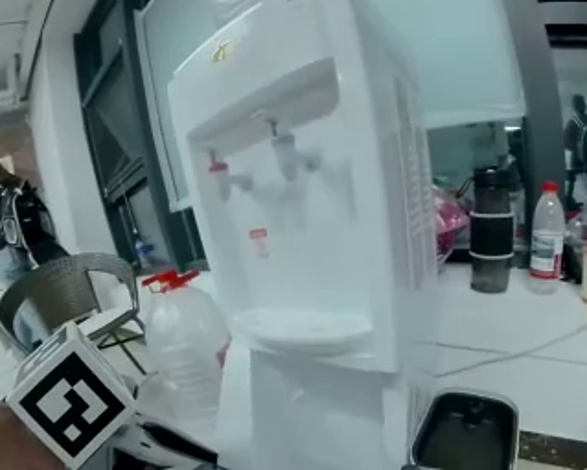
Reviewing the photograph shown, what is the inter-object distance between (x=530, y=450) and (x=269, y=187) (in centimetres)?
73.4

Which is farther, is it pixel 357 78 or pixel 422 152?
pixel 422 152

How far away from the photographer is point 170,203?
1594 mm

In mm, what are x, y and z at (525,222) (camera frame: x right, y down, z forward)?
(614, -76, 631)

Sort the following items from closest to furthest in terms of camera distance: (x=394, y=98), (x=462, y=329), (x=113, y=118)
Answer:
(x=394, y=98), (x=462, y=329), (x=113, y=118)

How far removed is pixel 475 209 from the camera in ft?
1.680

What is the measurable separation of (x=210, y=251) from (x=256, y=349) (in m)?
0.174

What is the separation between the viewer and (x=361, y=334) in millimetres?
291

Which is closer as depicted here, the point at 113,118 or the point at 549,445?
the point at 549,445

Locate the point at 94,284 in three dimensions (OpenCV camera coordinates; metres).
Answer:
(-0.878, 0.165, 1.090)

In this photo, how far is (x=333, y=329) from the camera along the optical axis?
1.042 ft

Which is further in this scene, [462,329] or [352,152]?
[462,329]

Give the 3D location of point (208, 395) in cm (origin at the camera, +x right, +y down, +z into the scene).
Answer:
(-27.7, 48.1, 74.8)

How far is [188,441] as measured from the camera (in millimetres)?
214

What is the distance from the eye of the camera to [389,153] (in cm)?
28.2

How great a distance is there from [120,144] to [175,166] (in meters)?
0.707

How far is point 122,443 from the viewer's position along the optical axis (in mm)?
149

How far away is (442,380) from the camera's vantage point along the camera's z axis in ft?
1.607

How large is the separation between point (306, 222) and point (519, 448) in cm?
65.2

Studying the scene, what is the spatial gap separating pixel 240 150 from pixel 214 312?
586 millimetres

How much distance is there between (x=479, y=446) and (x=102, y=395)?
0.581 m

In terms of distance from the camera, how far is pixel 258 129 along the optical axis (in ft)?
1.201

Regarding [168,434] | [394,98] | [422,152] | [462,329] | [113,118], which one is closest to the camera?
[168,434]
